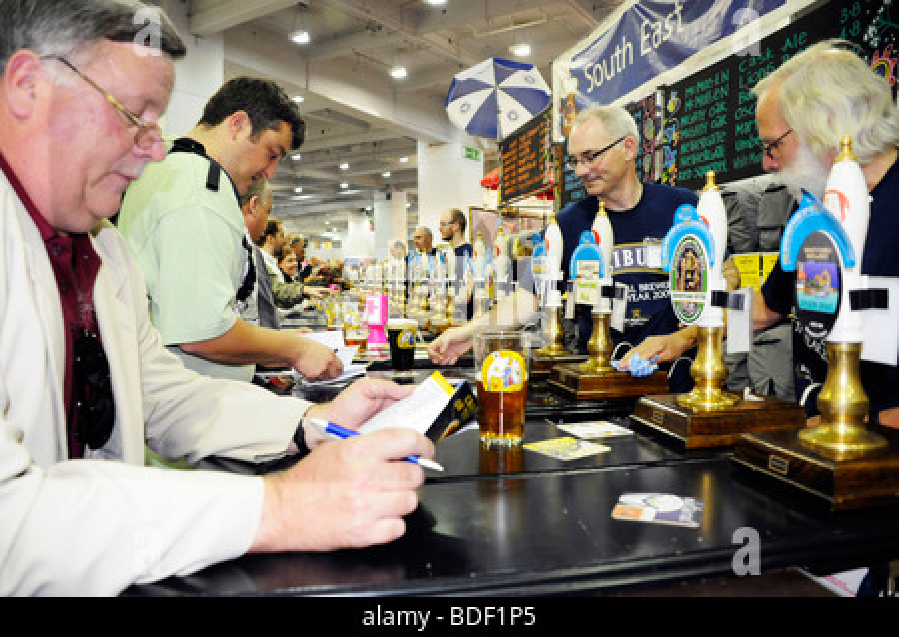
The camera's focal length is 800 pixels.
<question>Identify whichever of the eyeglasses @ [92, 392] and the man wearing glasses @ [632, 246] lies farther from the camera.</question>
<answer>man wearing glasses</answer>
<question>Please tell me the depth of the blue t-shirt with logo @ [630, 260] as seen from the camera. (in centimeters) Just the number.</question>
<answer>196.0</answer>
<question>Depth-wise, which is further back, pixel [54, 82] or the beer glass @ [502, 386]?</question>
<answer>beer glass @ [502, 386]</answer>
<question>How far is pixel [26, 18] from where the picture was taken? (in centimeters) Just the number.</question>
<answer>96.1</answer>
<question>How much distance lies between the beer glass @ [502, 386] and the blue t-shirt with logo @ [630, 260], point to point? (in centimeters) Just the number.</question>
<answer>91.9</answer>
